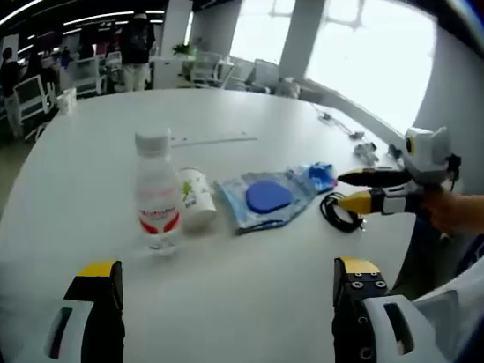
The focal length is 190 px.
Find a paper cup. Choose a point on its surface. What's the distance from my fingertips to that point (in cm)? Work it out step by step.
Where the fingertips would meet: pixel (218, 254), depth ≈ 12.4 cm
Paper cup: pixel (198, 208), depth ≈ 25.7 cm
Ahead = object depth - fingertip depth = 25.7 - 12.4 = 13.3 cm
Right of the fingertips ≈ -2.9 cm
Down from the fingertips ≈ -1.5 cm
Total distance = √(ahead² + right² + down²) = √(13.3² + (-2.9)² + (-1.5)²) = 13.7 cm
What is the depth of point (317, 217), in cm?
35.7
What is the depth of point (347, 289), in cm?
6.3
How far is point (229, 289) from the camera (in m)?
0.223
